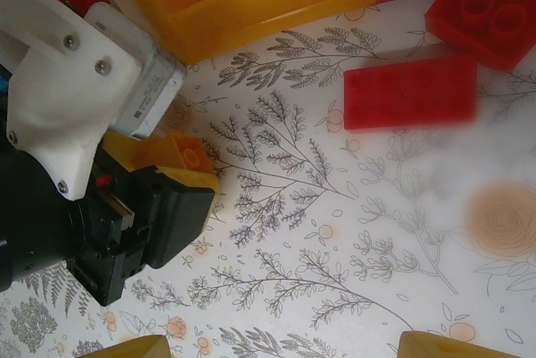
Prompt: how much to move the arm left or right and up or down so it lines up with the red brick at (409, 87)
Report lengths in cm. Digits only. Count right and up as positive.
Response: (6.4, 5.6)

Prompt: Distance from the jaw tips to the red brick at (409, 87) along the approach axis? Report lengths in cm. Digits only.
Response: 11.4

